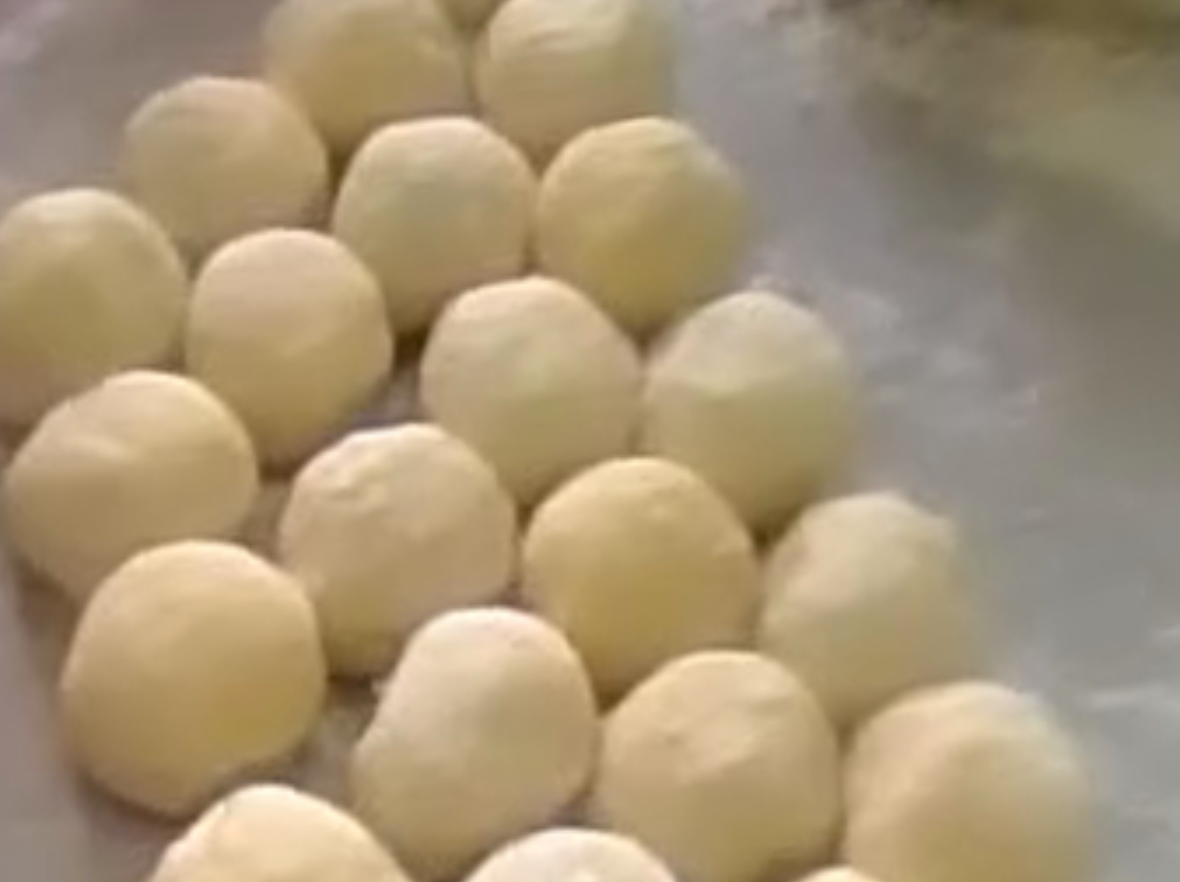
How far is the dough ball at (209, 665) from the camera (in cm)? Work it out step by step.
Opposite edges: (189, 540), (189, 819)
Actual size ≈ 5.0 cm
Size in the image = 819 - 540 = 279 px
Focal length ≈ 2750 px
Depth = focal length * actual size / size in the image = 2750 * 5.0 / 279 = 49.3 cm
